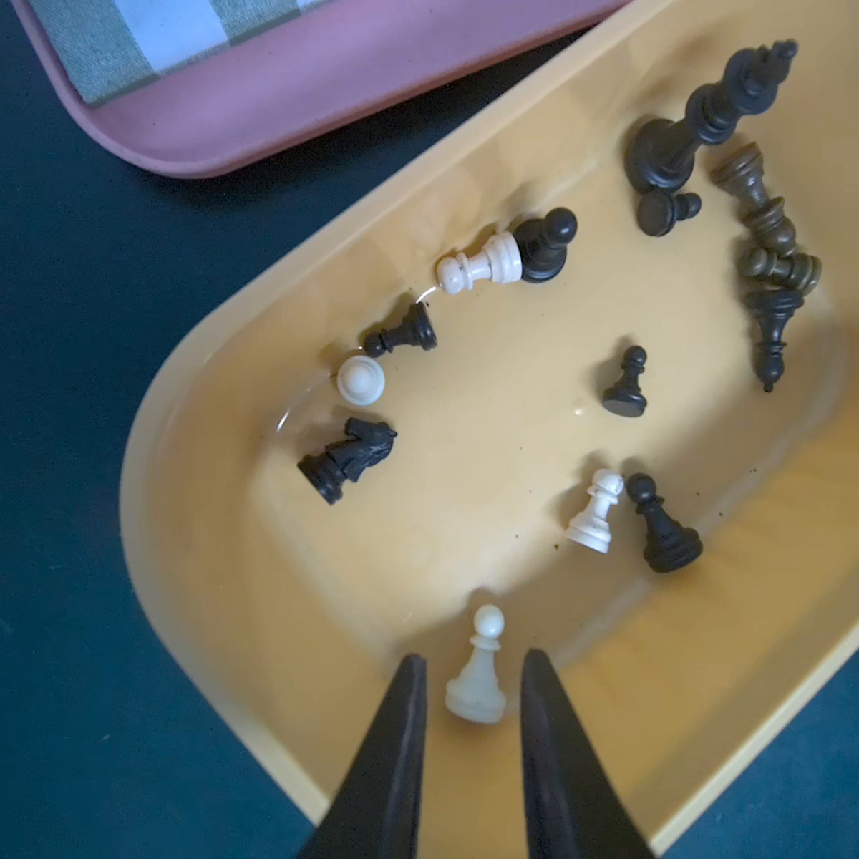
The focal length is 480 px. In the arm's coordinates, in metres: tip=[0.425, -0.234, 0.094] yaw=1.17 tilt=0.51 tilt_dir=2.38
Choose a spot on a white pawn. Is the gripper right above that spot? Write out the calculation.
White pawn: at (476, 699)
Where the gripper would land: (431, 571)
Offset right in the image ≈ 0.013 m
Offset up in the image ≈ -0.037 m
Image right, in the arm's axes = (cos(yaw), sin(yaw)) = (cos(1.17), sin(1.17)) = (0.390, 0.921)
Image up, in the arm's axes = (-sin(yaw), cos(yaw)) = (-0.921, 0.390)
Move = offset right · image right + offset up · image up = 0.013 · (0.390, 0.921) + (-0.037) · (-0.921, 0.390) = (0.039, -0.002) m
New position = tip + move = (0.425, -0.234) + (0.039, -0.002) = (0.464, -0.236) m
Distance to move = √(0.039² + (-0.002)²) = 0.039 m
Lined up (within 0.02 m)? 0.039 ≥ 0.02, so no
